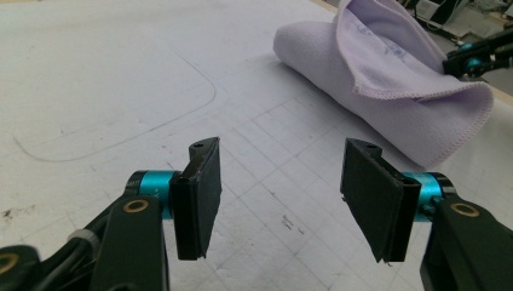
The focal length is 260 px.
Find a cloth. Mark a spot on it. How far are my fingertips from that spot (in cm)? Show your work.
Where the fingertips would meet: at (279, 162), depth: about 11.4 cm
Cloth: at (388, 85), depth: about 21.9 cm
Ahead = object depth - fingertip depth = 21.9 - 11.4 = 10.5 cm
Right of the fingertips: about 10.1 cm
Down from the fingertips: about -5.8 cm
Distance = sqrt(ahead^2 + right^2 + down^2) = sqrt(10.5^2 + 10.1^2 + (-5.8)^2) = 15.7 cm
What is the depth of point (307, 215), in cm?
16.9
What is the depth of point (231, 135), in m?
0.203
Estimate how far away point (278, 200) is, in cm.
17.2
